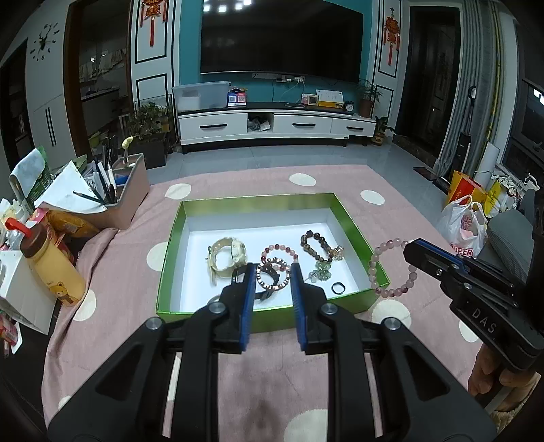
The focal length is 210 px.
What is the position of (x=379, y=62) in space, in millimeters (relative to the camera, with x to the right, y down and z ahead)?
(1278, -1829, 1737)

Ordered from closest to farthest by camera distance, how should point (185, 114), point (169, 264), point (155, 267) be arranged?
point (169, 264)
point (155, 267)
point (185, 114)

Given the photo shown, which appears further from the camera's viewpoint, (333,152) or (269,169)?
(333,152)

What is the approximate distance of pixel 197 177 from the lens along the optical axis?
1.718ft

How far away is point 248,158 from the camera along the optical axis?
1683 mm

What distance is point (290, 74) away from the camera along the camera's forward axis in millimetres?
1712

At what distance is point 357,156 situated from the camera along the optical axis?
1.901 metres

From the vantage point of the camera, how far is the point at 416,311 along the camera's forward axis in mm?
252

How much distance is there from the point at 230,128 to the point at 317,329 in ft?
6.002

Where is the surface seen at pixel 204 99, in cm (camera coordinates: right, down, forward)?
(-56.3, -96.9, 148.7)

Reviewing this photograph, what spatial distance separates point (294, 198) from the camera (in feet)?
1.190

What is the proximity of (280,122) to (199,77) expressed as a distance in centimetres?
91.0

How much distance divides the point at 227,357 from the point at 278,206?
25.5 centimetres

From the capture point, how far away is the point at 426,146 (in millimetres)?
2168

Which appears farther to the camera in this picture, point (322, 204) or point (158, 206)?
point (158, 206)

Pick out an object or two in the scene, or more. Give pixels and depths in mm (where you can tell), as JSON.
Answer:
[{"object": "green box", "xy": [353, 235], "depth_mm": 307}, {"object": "pink dotted cloth", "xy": [129, 265], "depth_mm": 297}, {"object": "pale pink bead bracelet", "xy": [391, 269]}]

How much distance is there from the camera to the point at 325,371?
19.7 centimetres

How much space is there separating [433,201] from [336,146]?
1138 millimetres
